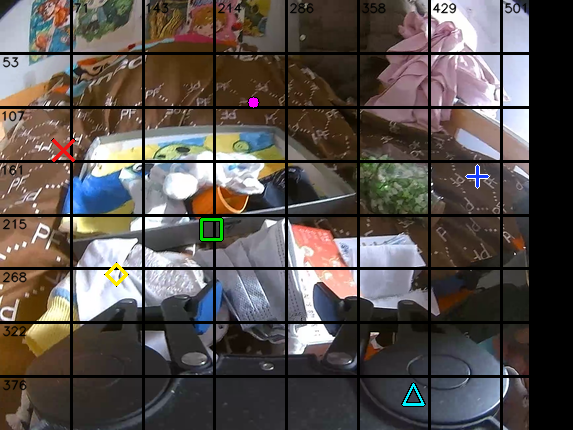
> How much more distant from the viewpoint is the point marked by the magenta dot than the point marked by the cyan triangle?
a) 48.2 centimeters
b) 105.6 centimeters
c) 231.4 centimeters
a) 48.2 centimeters
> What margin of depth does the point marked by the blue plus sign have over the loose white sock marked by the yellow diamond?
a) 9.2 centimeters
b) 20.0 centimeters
b) 20.0 centimeters
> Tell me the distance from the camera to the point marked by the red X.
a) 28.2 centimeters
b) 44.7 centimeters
a) 28.2 centimeters
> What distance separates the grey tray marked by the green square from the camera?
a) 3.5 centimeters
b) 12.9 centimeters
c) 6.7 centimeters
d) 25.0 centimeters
d) 25.0 centimeters
